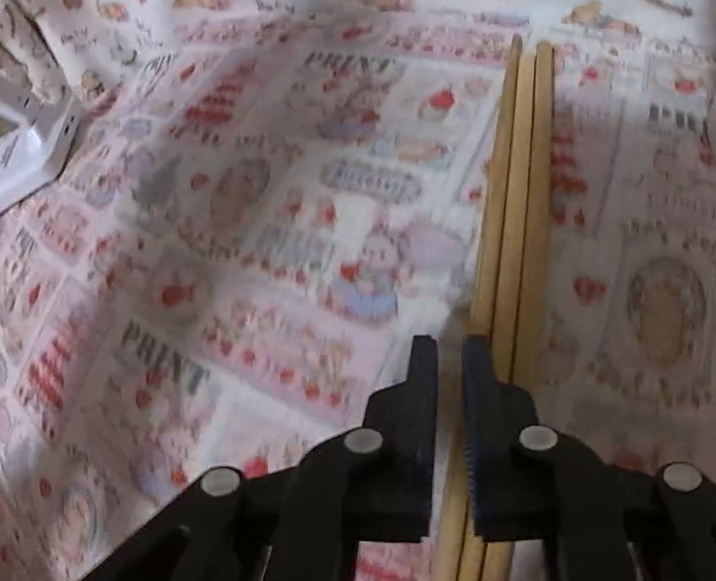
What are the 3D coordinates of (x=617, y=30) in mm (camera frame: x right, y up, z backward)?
(125, 128, -178)

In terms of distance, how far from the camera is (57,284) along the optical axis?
21.6cm

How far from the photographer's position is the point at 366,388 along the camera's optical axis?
5.70 inches

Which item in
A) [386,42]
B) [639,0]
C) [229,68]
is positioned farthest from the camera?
[229,68]

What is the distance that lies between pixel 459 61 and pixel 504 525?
19.5 cm

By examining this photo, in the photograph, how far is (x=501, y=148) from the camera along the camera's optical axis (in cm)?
16.4

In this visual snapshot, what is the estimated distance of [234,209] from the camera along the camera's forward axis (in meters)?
0.194

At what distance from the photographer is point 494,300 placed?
14.1 centimetres

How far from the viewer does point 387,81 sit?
20.2 cm

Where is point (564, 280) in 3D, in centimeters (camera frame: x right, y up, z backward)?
(6.6, 0.2, -13.9)

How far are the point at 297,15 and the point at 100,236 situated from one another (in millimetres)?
175

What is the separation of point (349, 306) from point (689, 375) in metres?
0.113

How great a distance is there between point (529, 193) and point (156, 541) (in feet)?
0.490

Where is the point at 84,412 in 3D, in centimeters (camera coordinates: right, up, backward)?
(-12.2, -5.6, -17.5)

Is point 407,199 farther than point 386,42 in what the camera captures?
No

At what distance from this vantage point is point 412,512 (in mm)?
73

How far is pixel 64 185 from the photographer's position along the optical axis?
0.264m

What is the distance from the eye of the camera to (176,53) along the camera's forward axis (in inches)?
11.38

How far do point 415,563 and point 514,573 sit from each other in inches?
1.11

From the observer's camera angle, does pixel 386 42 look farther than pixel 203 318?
Yes

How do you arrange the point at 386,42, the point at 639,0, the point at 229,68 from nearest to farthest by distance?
1. the point at 639,0
2. the point at 386,42
3. the point at 229,68

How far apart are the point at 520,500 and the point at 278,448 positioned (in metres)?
0.092

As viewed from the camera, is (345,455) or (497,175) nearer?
(345,455)
